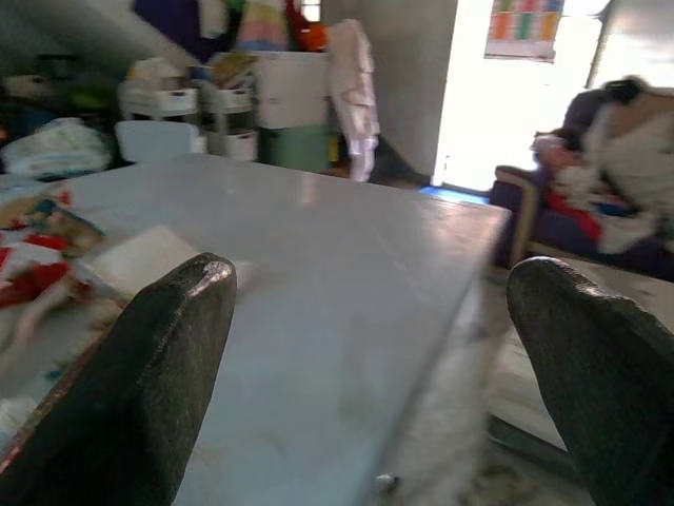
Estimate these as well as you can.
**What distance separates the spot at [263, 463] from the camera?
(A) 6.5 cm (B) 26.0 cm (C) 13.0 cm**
(B) 26.0 cm

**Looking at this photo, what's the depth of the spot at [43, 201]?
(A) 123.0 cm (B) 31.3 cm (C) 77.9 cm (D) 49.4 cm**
(D) 49.4 cm

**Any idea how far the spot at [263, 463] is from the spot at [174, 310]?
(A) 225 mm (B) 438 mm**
(A) 225 mm

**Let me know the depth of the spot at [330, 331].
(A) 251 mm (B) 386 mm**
(B) 386 mm

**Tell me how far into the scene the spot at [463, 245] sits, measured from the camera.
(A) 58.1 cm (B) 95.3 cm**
(A) 58.1 cm

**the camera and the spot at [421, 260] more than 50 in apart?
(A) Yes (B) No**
(B) No

